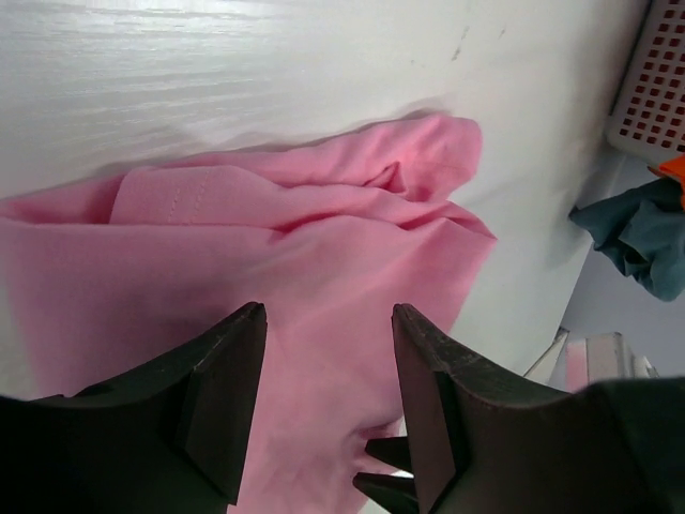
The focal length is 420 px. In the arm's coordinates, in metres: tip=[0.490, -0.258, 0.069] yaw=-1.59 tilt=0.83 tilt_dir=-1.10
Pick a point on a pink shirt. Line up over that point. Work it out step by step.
Pink shirt: pixel (268, 268)
Spot straight below the gripper: (273, 273)
Error right in the picture ≈ -0.002 m
Error up in the picture ≈ 0.003 m
Picture right, in the arm's axes = (cos(yaw), sin(yaw)) = (cos(-1.59), sin(-1.59)) = (-0.019, -1.000)
Picture up, in the arm's axes = (-sin(yaw), cos(yaw)) = (1.000, -0.019)
Move = error right × picture right + error up × picture up = -0.002 × (-0.019, -1.000) + 0.003 × (1.000, -0.019) = (0.003, 0.002) m
Goal = tip + move = (0.490, -0.258) + (0.003, 0.002) = (0.493, -0.256) m
Length of the move = √(0.003² + 0.002²) = 0.004 m
Lined up before moving (within 0.02 m)? 0.004 < 0.02, so yes
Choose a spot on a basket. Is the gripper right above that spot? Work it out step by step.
Basket: pixel (653, 86)
Spot straight below the gripper: (273, 273)
Error right in the picture ≈ 0.424 m
Error up in the picture ≈ 0.033 m
Picture right, in the arm's axes = (cos(yaw), sin(yaw)) = (cos(-1.59), sin(-1.59)) = (-0.019, -1.000)
Picture up, in the arm's axes = (-sin(yaw), cos(yaw)) = (1.000, -0.019)
Move = error right × picture right + error up × picture up = 0.424 × (-0.019, -1.000) + 0.033 × (1.000, -0.019) = (0.025, -0.425) m
Goal = tip + move = (0.490, -0.258) + (0.025, -0.425) = (0.515, -0.683) m
Length of the move = √(0.025² + (-0.425)²) = 0.426 m
Lined up (within 0.02 m)? 0.426 ≥ 0.02, so no
